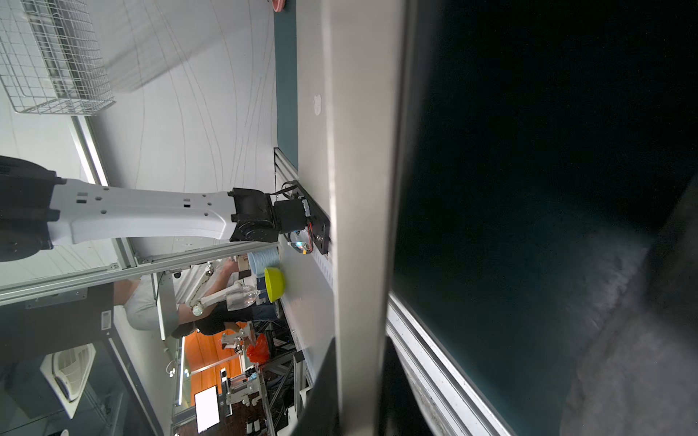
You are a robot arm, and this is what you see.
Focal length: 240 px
Estimate the true distance between the spot at pixel (141, 218) and the spot at pixel (497, 181). No need to be exact. Tell me briefly.

Looks like 0.41 m.

Estimate the true distance between the spot at pixel (148, 233) and the spot at pixel (580, 93). No need to be exact. Tell me briefly.

Looks like 0.46 m.

Estimate the true distance between the spot at pixel (422, 149) and the spot at pixel (447, 376). No need to be exact. Tell me briefly.

Looks like 0.17 m.

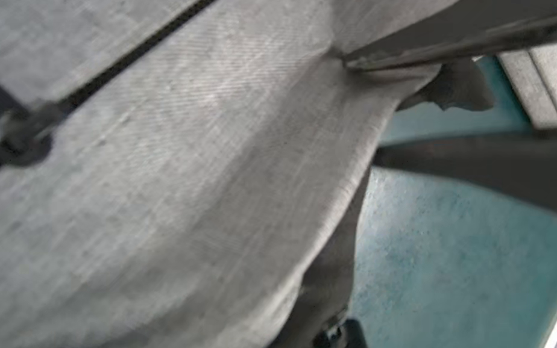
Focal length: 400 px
Estimate the true distance between the spot at pixel (528, 267) and the spot at pixel (270, 39). No need to be exact. Tell me briefly.

Looks like 0.28 m.

Estimate the true distance between the spot at pixel (160, 79) and the spot at pixel (284, 9). No need to be exact. Tell me briefly.

Looks like 0.04 m.

Estimate the true distance between the spot at pixel (456, 45) and the spot at pixel (304, 41). No need to be exact. Tell me briefly.

Looks like 0.04 m.

